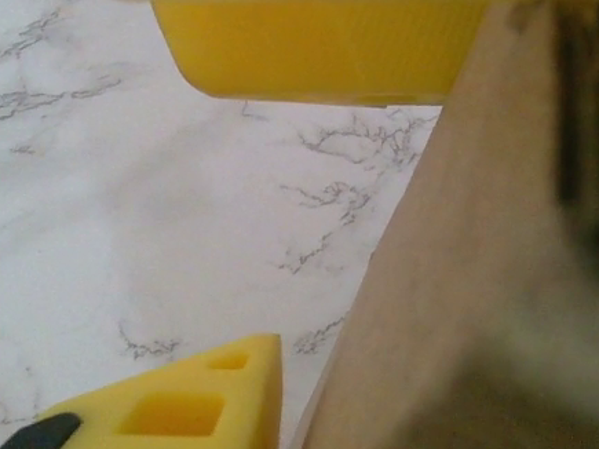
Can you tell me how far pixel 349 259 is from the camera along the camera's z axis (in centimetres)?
19.7

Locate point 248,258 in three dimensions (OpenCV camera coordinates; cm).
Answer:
(-1.8, 1.1, 18.9)

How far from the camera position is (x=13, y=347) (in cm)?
16.1

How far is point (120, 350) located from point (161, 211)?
0.162 feet

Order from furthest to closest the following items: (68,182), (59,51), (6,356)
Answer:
(59,51)
(68,182)
(6,356)

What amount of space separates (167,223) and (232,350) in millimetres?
112

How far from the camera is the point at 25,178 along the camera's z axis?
0.187 m

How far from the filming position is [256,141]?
8.42 inches

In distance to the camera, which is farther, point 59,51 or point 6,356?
point 59,51

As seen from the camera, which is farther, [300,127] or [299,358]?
[300,127]

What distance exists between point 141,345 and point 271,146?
0.090 m

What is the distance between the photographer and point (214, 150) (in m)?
0.208

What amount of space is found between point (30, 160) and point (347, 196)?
0.378 ft

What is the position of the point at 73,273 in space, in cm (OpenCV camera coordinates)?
(-7.2, 1.5, 17.5)

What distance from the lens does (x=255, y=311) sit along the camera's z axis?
181 mm

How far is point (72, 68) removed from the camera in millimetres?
213

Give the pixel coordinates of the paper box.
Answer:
(473, 318)

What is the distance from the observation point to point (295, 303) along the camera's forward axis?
0.607 feet
